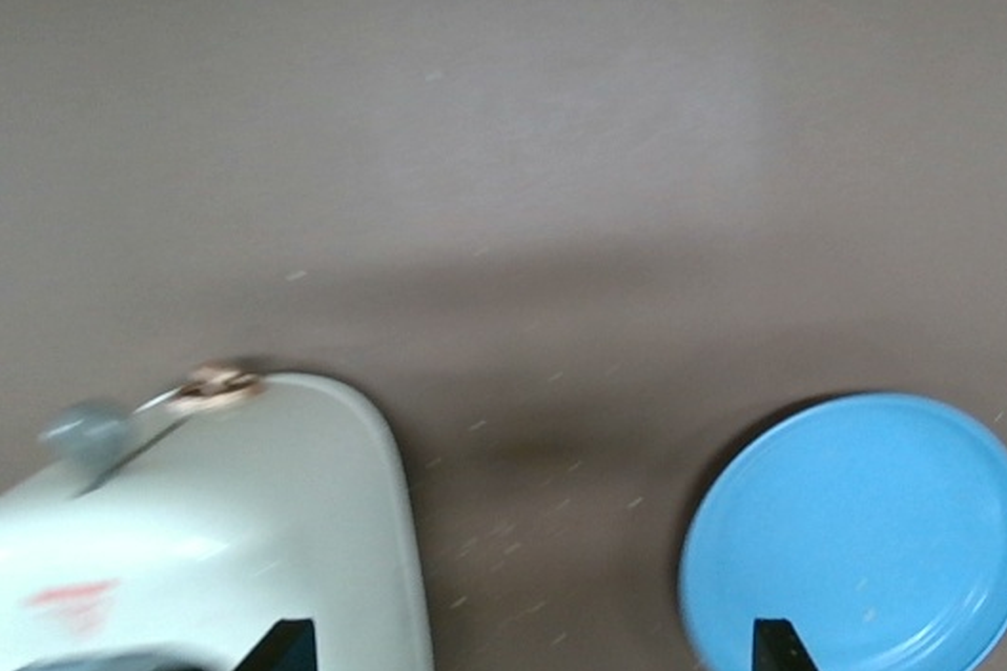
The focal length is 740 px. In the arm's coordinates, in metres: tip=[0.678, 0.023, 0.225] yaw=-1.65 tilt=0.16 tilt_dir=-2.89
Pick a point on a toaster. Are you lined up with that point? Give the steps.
Toaster: pixel (216, 538)
Where the gripper would land: (540, 365)
Error right in the image ≈ -0.104 m
Error up in the image ≈ -0.012 m
Image right, in the arm's axes = (cos(yaw), sin(yaw)) = (cos(-1.65), sin(-1.65)) = (-0.079, -0.997)
Image up, in the arm's axes = (-sin(yaw), cos(yaw)) = (0.997, -0.079)
Move = error right × image right + error up × image up = -0.104 × (-0.079, -0.997) + (-0.012) × (0.997, -0.079) = (-0.004, 0.105) m
New position = tip + move = (0.678, 0.023) + (-0.004, 0.105) = (0.674, 0.128) m
Length of the move = √((-0.004)² + 0.105²) = 0.105 m
Lined up (within 0.02 m)? 0.105 ≥ 0.02, so no
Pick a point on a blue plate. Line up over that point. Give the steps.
Blue plate: pixel (864, 538)
Where the gripper would land: (540, 365)
Error right in the image ≈ 0.183 m
Error up in the image ≈ -0.108 m
Image right, in the arm's axes = (cos(yaw), sin(yaw)) = (cos(-1.65), sin(-1.65)) = (-0.079, -0.997)
Image up, in the arm's axes = (-sin(yaw), cos(yaw)) = (0.997, -0.079)
Move = error right × image right + error up × image up = 0.183 × (-0.079, -0.997) + (-0.108) × (0.997, -0.079) = (-0.122, -0.174) m
New position = tip + move = (0.678, 0.023) + (-0.122, -0.174) = (0.556, -0.151) m
Length of the move = √((-0.122)² + (-0.174)²) = 0.213 m
Lined up before moving (within 0.02 m)? 0.213 ≥ 0.02, so no
